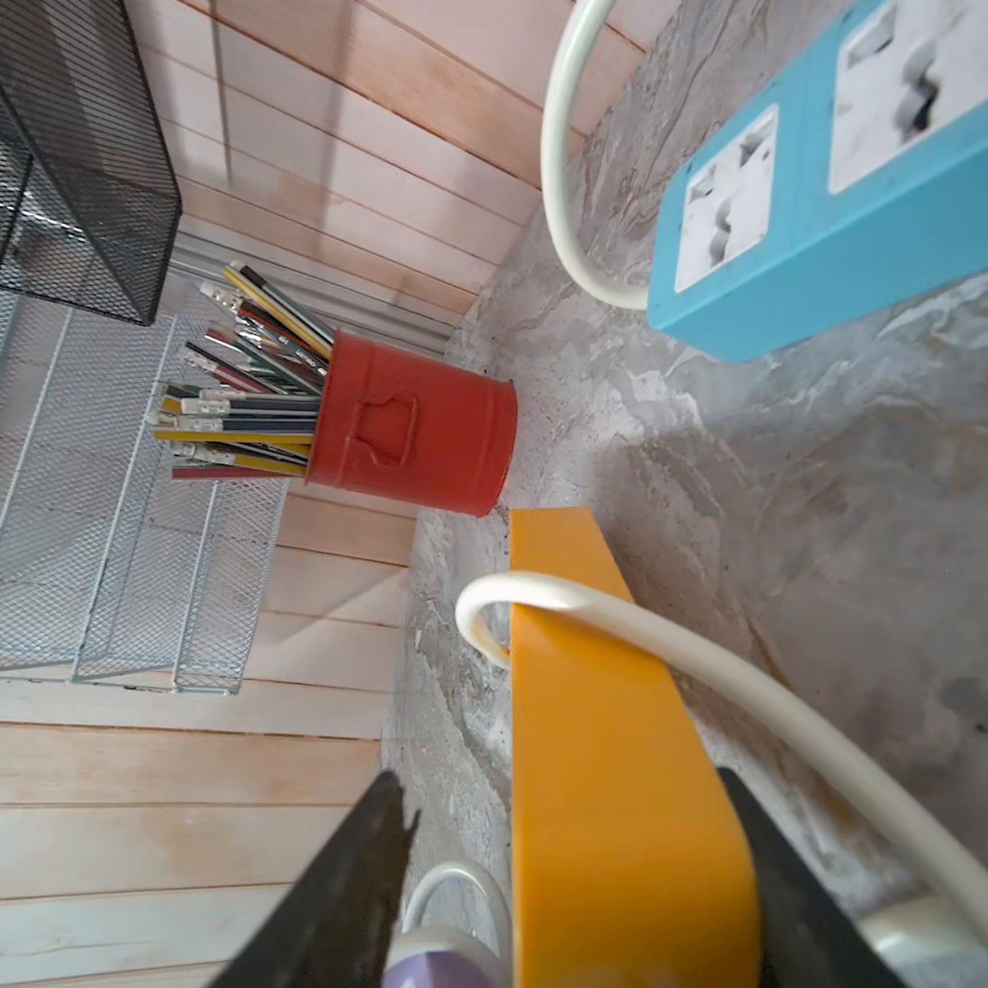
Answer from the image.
Measured from the camera, the red pencil cup is 32 centimeters away.
The breadth of the red pencil cup is about 11 centimeters.
